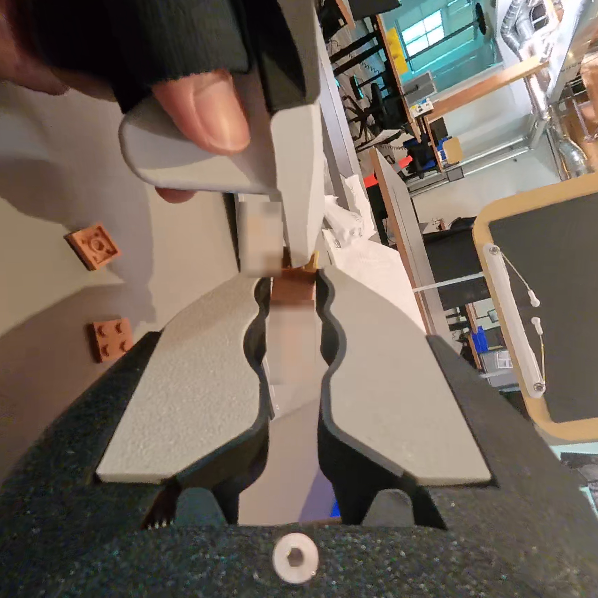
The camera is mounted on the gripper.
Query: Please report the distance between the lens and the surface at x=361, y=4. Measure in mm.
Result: 2679
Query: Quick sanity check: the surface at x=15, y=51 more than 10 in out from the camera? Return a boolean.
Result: false
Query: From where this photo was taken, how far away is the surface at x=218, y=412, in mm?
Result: 74
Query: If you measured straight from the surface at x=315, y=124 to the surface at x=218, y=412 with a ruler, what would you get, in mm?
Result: 85
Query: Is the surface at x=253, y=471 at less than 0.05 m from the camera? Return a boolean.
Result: false
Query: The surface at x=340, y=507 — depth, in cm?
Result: 27.1
